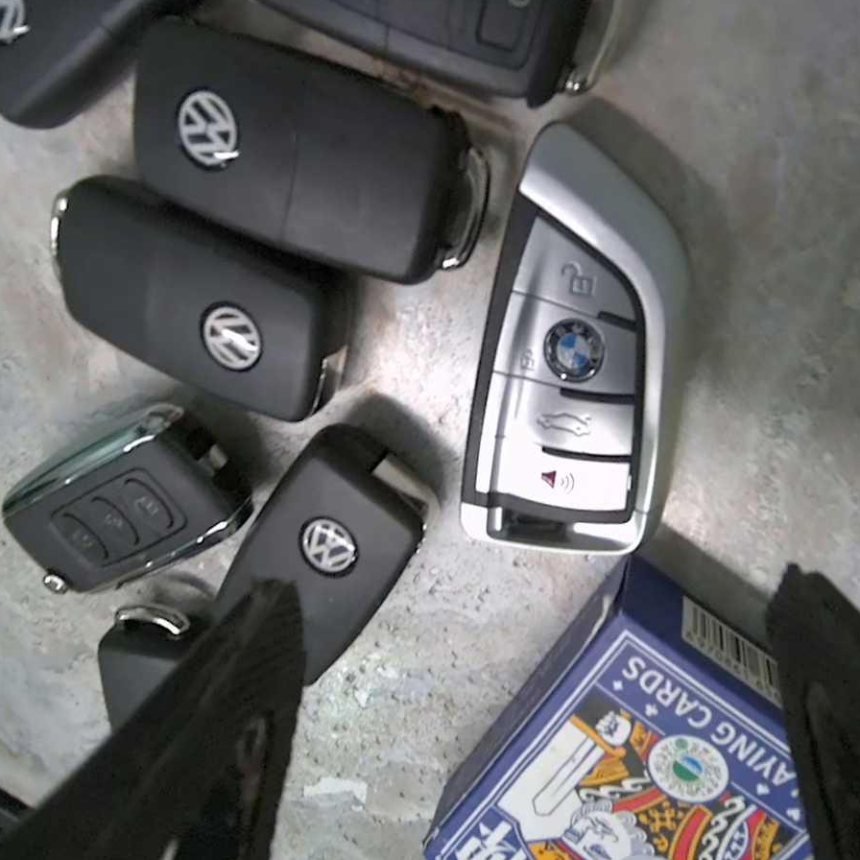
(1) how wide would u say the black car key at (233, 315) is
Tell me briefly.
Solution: The breadth of the black car key at (233, 315) is about 1.3 inches.
